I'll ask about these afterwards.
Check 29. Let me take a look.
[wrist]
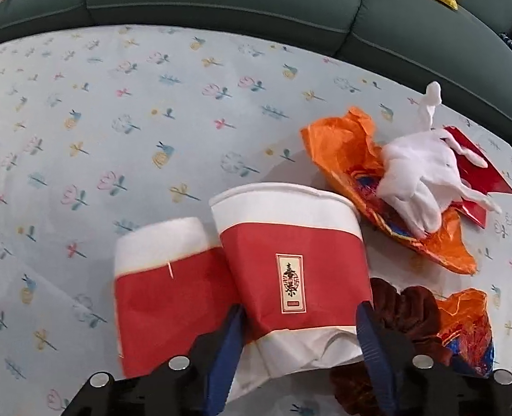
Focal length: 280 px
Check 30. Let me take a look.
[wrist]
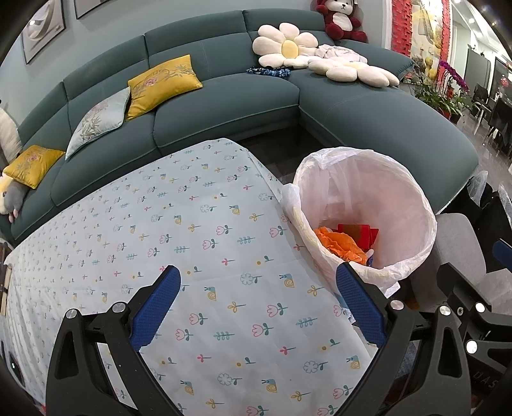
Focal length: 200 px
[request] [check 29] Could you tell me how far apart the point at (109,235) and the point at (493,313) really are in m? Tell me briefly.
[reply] About 0.298 m, straight-line.
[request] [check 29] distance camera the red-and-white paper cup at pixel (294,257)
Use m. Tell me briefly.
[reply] Its depth is about 0.124 m.
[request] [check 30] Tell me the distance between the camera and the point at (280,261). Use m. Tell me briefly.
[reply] 0.246 m.
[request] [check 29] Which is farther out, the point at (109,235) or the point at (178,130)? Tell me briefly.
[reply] The point at (178,130), by depth.
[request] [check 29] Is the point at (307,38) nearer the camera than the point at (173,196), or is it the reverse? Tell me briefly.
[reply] Should be the point at (173,196).
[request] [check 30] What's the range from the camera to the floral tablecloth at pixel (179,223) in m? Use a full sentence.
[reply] The camera is 0.301 m from the floral tablecloth at pixel (179,223).
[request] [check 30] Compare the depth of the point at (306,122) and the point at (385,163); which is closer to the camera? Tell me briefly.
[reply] The point at (385,163) is closer to the camera.
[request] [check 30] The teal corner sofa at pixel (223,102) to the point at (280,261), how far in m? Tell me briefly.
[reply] approx 0.741 m
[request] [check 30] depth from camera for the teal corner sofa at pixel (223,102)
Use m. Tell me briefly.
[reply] 0.749 m, roughly.
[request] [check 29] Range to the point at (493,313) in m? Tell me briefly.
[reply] Estimated at 0.162 m.
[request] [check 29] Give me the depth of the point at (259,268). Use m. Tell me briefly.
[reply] It's 0.118 m away.
